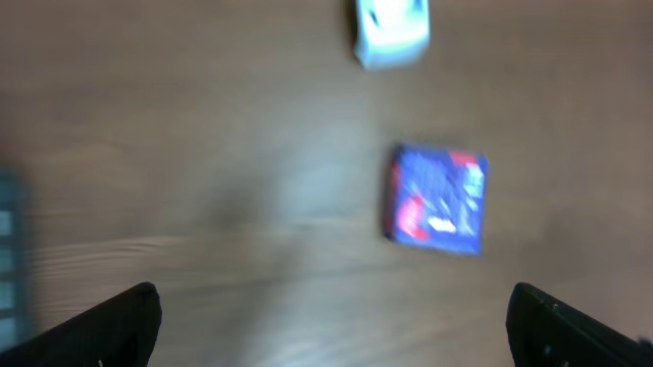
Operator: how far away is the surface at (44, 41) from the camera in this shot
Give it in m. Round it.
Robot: From the lens, the surface at (44, 41) is about 0.39 m away.
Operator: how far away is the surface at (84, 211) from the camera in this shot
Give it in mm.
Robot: The surface at (84, 211) lies at roughly 388 mm from the camera.
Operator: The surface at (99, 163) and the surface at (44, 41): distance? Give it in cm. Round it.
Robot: Straight-line distance, the surface at (99, 163) to the surface at (44, 41): 16 cm.
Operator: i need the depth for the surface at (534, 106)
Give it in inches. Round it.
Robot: The z-distance from the camera to the surface at (534, 106) is 20 in.
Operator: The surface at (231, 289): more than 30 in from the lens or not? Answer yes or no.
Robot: no
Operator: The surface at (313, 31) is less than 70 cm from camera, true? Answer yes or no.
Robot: yes
